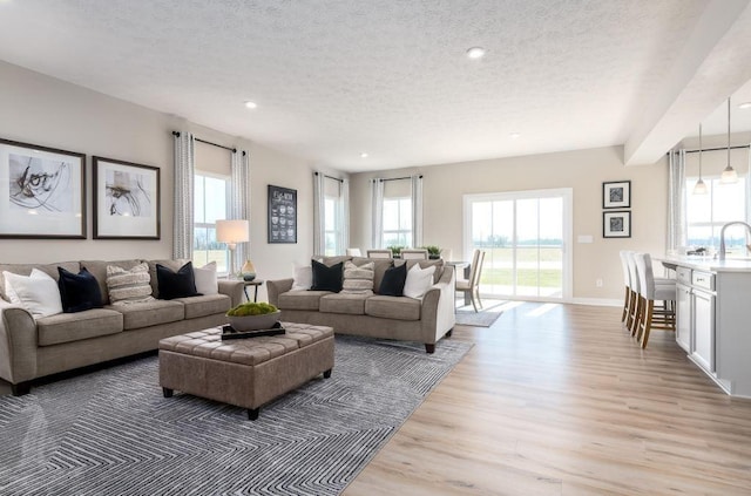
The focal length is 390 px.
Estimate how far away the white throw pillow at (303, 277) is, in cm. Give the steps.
Endpoints: (302, 265), (302, 290)
Physical size: about 31.1 cm
Size in pixels = 290 - 265 = 25 px
Distance = focal length * physical size / size in pixels = 390 * 31.1 / 25 = 485.2 cm
